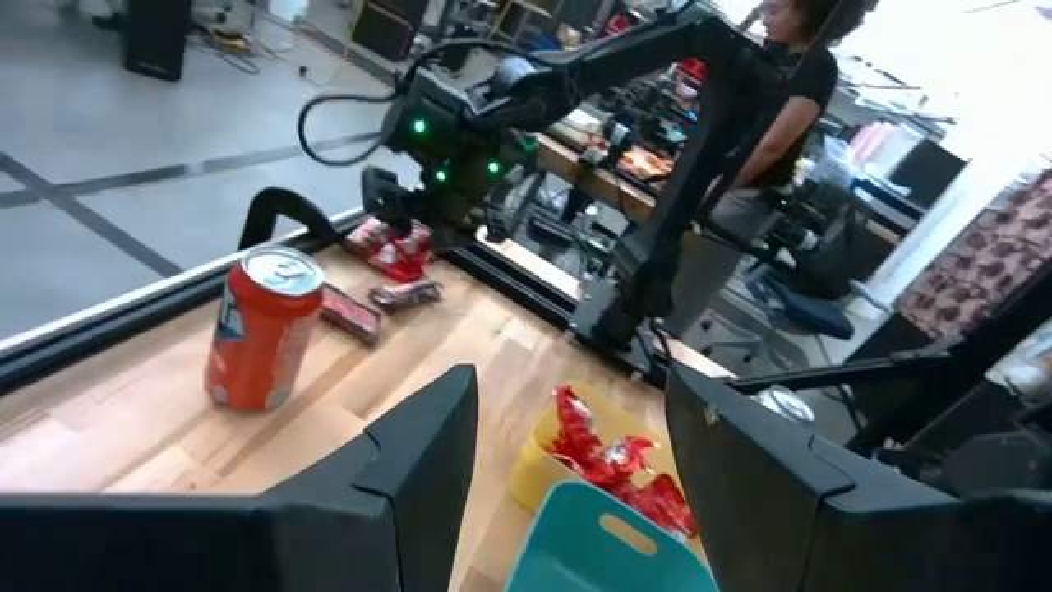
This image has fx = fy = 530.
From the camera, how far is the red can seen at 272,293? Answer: 0.357 m.
